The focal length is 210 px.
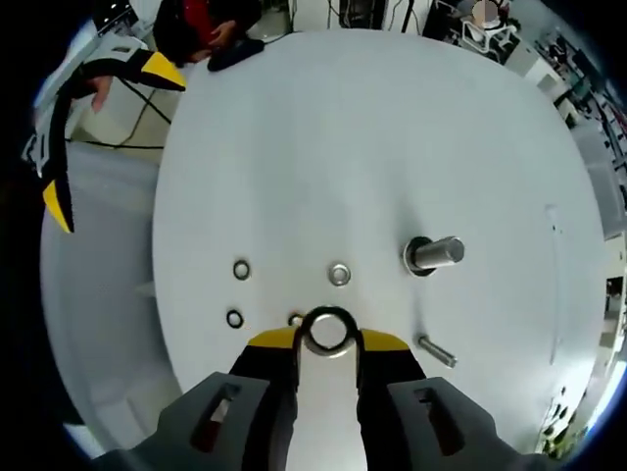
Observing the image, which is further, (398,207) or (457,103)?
(457,103)

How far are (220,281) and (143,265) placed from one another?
0.122m

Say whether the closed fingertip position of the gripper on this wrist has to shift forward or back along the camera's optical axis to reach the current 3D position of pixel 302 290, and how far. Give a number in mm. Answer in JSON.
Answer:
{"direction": "forward", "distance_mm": 49}

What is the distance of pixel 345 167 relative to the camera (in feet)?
0.634

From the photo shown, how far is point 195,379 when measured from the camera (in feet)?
0.528

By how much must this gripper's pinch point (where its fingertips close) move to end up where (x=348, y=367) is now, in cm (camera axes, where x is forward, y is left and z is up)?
(3.5, -2.1, -5.2)

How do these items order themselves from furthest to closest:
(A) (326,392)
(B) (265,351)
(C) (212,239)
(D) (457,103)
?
1. (D) (457,103)
2. (C) (212,239)
3. (A) (326,392)
4. (B) (265,351)

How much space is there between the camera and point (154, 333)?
0.171m

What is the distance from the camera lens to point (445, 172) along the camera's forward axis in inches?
7.47

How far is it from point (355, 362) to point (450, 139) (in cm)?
26.7

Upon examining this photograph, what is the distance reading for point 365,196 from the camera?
0.187m

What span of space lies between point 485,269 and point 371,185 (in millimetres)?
153

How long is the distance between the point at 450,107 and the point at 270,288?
326 mm

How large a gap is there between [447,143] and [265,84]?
24.9cm

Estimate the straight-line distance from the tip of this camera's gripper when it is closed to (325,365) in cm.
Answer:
6.2

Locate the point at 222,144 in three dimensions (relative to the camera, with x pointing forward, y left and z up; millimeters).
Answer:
(206, 114, 111)

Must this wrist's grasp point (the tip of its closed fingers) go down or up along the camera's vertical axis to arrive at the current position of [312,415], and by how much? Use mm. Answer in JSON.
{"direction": "down", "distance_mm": 112}

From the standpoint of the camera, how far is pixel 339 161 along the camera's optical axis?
19.5 centimetres

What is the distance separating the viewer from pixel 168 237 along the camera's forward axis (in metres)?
0.190

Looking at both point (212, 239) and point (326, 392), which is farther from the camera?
point (212, 239)

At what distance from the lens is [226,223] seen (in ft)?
0.618

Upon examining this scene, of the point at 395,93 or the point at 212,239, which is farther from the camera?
the point at 395,93

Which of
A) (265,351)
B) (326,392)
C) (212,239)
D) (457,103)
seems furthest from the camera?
(457,103)

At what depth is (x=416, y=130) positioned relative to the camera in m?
0.200

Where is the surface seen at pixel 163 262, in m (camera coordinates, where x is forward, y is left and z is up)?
(0.185, 0.178, -0.025)

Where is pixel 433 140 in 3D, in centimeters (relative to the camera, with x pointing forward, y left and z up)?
(19.7, -13.1, 11.6)
